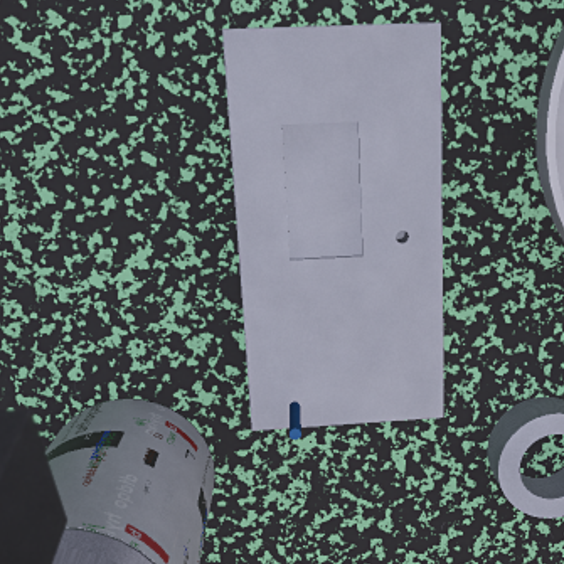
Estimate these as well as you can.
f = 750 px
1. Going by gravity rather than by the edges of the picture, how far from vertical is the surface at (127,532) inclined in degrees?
0°
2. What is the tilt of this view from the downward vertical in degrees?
14°
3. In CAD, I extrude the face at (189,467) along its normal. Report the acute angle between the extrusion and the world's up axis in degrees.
90°
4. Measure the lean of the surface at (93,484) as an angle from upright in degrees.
0°
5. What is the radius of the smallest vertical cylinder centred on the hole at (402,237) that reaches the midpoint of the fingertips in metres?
0.030 m
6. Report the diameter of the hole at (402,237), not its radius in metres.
0.005 m
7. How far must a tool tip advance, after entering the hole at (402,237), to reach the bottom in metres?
0.010 m
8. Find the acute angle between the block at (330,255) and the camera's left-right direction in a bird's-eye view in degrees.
87°
